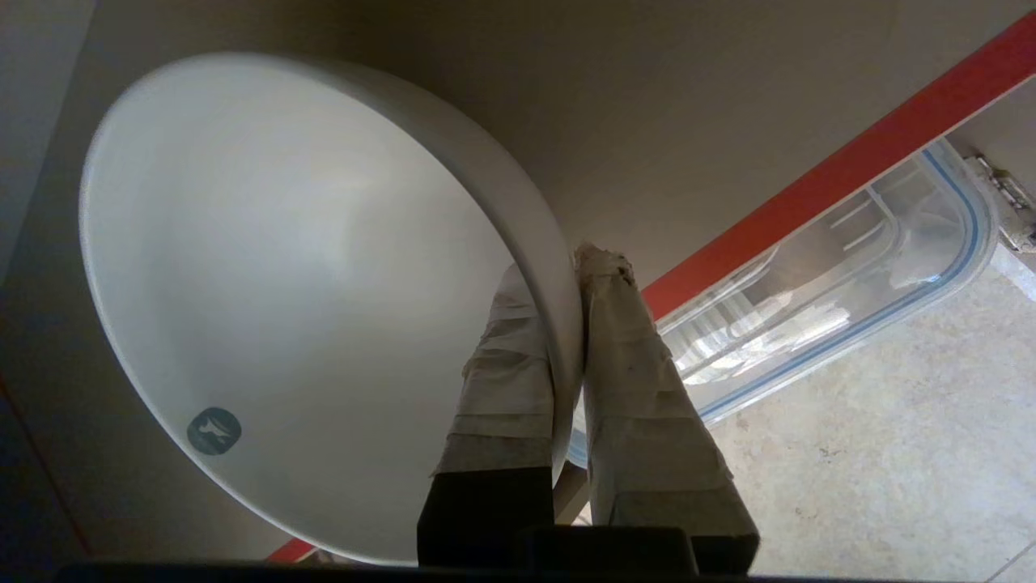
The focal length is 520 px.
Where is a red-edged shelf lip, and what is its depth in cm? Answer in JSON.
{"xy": [983, 78], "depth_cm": 10.1}
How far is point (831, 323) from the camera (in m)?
0.292
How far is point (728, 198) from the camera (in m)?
0.127
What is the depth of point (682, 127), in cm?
12.6
